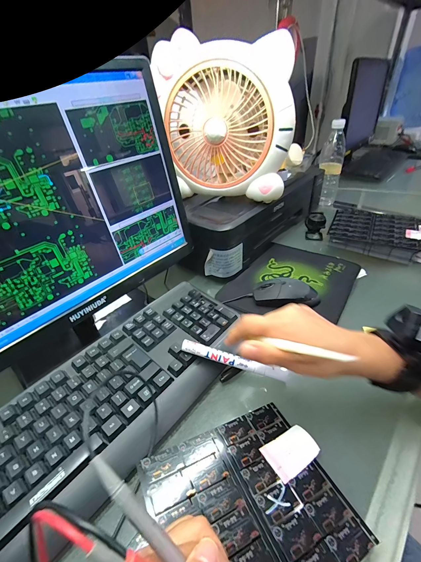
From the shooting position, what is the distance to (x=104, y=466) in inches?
6.51

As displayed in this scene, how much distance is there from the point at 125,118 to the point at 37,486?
432mm

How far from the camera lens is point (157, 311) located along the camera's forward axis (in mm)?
415

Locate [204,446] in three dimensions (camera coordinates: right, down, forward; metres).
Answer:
(-0.006, 0.173, 0.274)

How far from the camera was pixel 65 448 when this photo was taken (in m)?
0.271

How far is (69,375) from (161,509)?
0.189 meters

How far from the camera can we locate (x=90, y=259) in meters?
0.369

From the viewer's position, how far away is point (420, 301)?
502 millimetres

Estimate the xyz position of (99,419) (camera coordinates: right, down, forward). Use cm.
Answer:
(-12.4, 15.5, 29.3)

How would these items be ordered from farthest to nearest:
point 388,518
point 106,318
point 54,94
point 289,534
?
point 106,318, point 54,94, point 388,518, point 289,534

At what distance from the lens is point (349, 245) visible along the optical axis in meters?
0.600

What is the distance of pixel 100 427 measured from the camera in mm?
287

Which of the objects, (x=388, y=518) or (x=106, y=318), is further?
(x=106, y=318)

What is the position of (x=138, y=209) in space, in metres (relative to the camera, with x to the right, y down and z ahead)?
(-0.111, -0.111, 0.405)

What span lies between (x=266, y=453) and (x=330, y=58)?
6.089ft

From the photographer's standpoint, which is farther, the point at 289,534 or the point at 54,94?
the point at 54,94

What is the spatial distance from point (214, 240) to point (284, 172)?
0.951 feet

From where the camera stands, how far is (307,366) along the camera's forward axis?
0.264 metres

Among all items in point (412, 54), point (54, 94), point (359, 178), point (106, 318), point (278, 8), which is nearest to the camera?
point (54, 94)

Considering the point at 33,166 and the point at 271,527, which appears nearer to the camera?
the point at 271,527

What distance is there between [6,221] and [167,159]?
0.794 feet

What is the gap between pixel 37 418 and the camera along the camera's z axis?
291 mm

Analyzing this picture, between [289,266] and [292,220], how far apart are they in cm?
18.2
